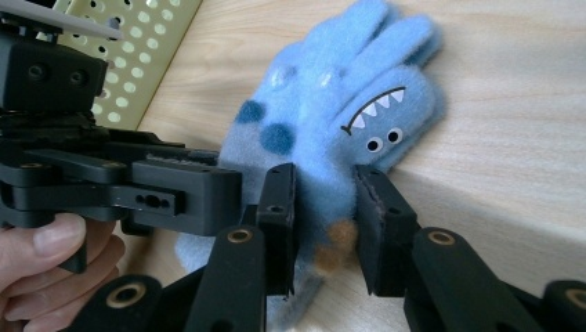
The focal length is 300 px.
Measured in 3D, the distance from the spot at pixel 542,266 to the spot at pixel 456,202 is 2.5 cm.
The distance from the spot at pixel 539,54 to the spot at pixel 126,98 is 28.6 cm.
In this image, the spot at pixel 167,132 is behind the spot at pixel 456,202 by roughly 14.9 cm.
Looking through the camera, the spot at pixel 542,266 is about 7.5 cm away.
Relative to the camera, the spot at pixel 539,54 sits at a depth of 9.2 cm.
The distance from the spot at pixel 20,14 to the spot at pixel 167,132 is 12.3 cm.
